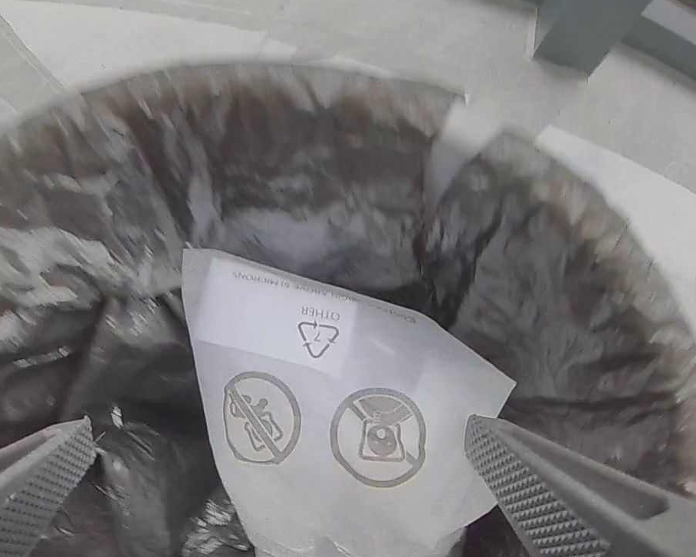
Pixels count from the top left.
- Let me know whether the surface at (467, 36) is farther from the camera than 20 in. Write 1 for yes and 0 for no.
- 0
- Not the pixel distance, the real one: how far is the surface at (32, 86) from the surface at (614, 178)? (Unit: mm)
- About 619 mm.
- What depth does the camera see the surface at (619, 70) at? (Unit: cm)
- 34 cm.
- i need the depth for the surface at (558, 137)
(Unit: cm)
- 33 cm or so.
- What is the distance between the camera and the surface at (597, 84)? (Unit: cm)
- Roughly 34 cm from the viewpoint.
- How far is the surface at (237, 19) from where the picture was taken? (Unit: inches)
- Roughly 14 in from the viewpoint.
